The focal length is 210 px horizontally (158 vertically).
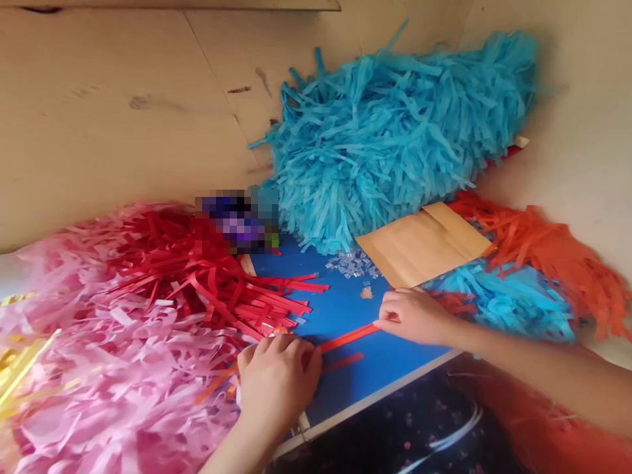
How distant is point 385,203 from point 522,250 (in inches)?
11.57

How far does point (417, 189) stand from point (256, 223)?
34.3 centimetres

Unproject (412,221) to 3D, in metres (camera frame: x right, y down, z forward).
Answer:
(0.210, -0.044, 0.421)

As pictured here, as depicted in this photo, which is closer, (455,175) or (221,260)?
(455,175)

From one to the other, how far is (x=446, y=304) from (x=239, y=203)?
1.543ft

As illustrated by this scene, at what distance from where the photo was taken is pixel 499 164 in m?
0.378

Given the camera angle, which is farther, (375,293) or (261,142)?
(261,142)

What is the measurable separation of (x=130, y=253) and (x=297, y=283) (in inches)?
12.65

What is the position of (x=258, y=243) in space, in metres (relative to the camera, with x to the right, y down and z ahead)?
(-0.116, 0.017, 0.465)

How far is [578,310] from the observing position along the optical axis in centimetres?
28.0

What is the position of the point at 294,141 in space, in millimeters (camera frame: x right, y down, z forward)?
(-40, -252, 425)

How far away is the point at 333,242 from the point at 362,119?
30.4cm

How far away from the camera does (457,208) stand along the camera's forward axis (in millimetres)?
442

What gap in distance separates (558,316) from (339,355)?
363 mm

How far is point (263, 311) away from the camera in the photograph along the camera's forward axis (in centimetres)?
36.1

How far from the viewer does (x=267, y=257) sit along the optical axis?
45.8 centimetres

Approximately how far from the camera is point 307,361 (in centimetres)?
29.0

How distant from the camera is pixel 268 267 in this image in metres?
0.438

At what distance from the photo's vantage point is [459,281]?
34.4 cm

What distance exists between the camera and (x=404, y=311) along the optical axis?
283 millimetres
